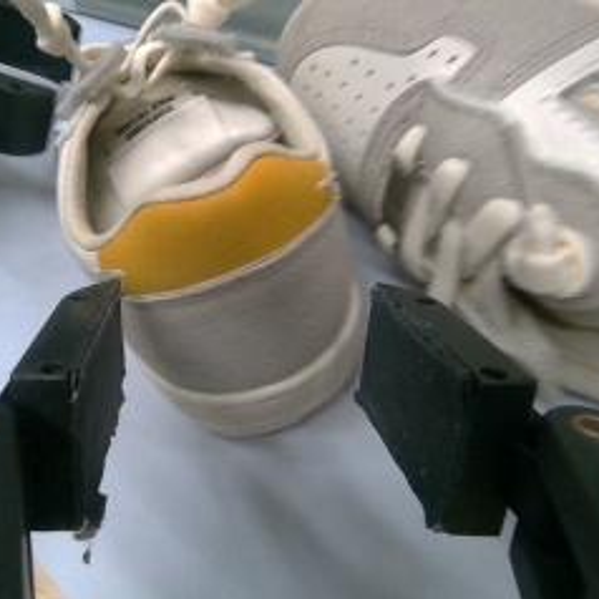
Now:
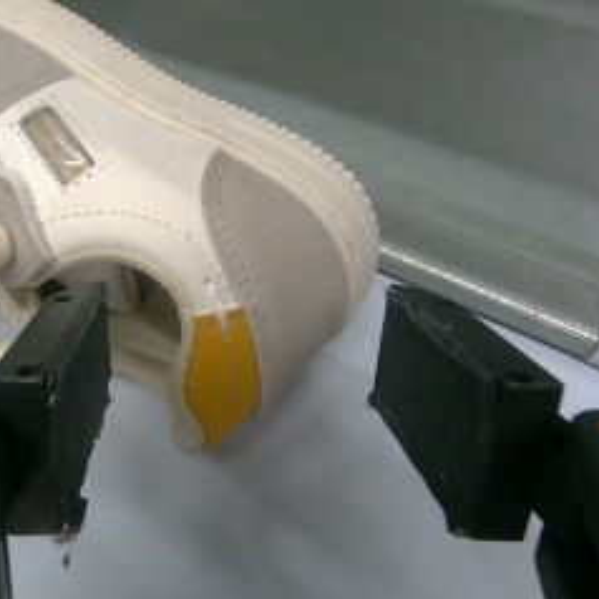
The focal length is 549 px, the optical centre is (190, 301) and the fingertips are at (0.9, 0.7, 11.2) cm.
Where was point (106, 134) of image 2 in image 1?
out of view
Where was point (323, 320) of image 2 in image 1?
out of view
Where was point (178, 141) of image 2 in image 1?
out of view
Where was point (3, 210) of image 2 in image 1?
[572, 212]
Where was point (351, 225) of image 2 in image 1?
out of view
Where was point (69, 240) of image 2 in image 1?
out of view
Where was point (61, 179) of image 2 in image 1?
out of view
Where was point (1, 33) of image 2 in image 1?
out of view
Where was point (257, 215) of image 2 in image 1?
out of view
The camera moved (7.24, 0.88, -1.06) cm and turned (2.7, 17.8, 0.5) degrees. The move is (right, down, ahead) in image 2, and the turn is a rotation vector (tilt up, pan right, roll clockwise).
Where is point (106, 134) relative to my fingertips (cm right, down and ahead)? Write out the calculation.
Match in image 1: out of view, so can't triangulate
Depth ≈ 12.2 cm
Right of the camera = (x - centre x) · depth / focal length = (106 - 190) · 12.2 / 549 = -1.9 cm
Down from the camera = (y - centre y) · depth / focal length = (134 - 301) · 12.2 / 549 = -3.7 cm
Offset = (right, down, depth) - fingertips = (-1.9, -3.7, 12.2) - (0.9, 0.7, 11.2) = (-2.8, -4.4, 1.0) cm
Would the fingertips close on that exact spot? no
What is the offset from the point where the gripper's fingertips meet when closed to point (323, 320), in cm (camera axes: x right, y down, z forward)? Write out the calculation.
Match in image 1: out of view, so can't triangulate
Depth ≈ 12.2 cm
Right of the camera = (x - centre x) · depth / focal length = (323 - 190) · 12.2 / 549 = 3.0 cm
Down from the camera = (y - centre y) · depth / focal length = (320 - 301) · 12.2 / 549 = 0.4 cm
Offset = (right, down, depth) - fingertips = (3.0, 0.4, 12.2) - (0.9, 0.7, 11.2) = (2.1, -0.3, 1.0) cm
Would the fingertips close on that exact spot? maybe
